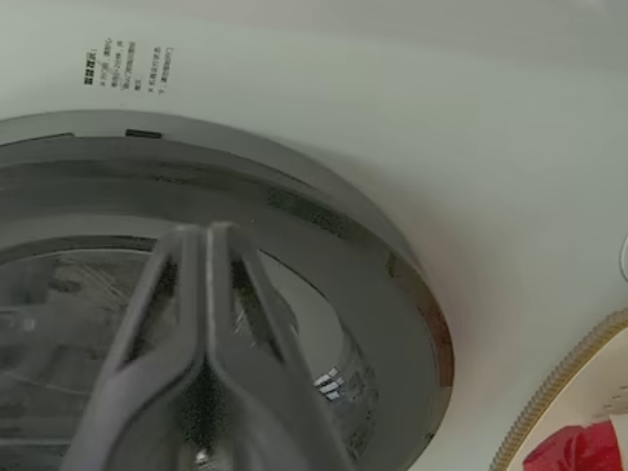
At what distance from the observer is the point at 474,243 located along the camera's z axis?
53.5 centimetres

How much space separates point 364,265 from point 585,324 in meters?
0.22

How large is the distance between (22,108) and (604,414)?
1.525 ft

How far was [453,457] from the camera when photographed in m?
0.71

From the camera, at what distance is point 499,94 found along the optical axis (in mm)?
458

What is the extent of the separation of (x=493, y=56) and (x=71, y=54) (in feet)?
0.77

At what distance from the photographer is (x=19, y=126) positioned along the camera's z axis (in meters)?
0.40

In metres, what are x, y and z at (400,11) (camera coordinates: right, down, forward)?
(0.049, -0.129, 0.439)

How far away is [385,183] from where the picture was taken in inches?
19.19

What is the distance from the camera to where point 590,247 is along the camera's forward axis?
55.3 cm

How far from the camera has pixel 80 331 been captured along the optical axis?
0.55m

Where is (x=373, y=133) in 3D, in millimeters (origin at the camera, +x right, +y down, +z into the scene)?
(34, -61, 460)

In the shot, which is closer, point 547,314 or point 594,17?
point 594,17

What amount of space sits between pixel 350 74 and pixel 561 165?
15.5 centimetres

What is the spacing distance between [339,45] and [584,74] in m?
0.14

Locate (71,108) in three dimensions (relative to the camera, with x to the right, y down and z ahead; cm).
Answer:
(-13.7, -7.1, 41.2)

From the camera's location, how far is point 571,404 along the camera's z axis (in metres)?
0.61

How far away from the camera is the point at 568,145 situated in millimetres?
490

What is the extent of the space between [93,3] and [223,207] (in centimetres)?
13.0
